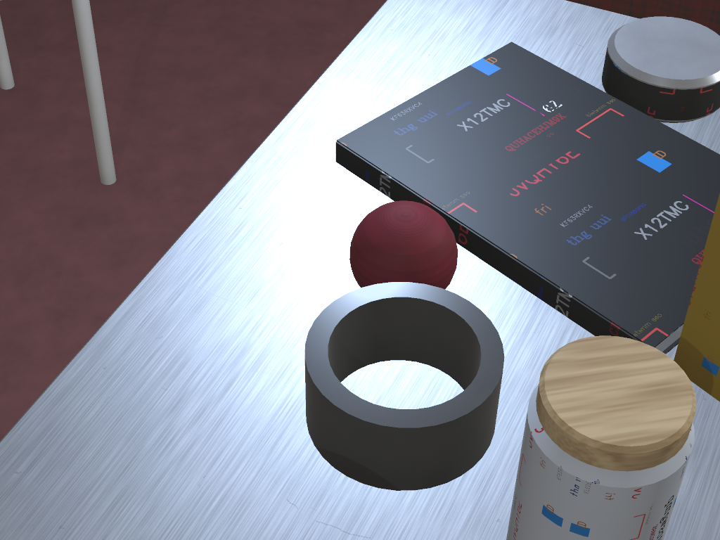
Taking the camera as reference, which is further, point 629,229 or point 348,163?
point 348,163

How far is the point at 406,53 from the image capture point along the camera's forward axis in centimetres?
89.9

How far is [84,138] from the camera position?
2.367 meters

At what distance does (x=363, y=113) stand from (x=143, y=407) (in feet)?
0.935

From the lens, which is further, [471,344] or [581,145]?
[581,145]

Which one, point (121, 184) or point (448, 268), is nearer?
point (448, 268)

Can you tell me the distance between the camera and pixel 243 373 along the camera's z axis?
0.672 m

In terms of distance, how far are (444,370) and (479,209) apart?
0.391 feet

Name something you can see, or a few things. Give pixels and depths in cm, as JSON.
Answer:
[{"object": "can", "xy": [664, 68], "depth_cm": 82.8}, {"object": "jar", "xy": [603, 444], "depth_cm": 48.6}]

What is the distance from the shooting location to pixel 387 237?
671 millimetres

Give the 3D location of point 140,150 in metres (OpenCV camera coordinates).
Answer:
(-0.410, -0.223, 2.343)

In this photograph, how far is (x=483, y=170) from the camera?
0.775m

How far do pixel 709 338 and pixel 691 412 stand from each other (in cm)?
15.7

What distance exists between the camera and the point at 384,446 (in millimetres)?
596

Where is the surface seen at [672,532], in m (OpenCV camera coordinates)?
(0.150, 0.126, 0.602)

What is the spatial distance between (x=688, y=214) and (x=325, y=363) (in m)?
0.263

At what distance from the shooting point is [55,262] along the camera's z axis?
83.32 inches

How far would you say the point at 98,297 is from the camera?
6.747ft
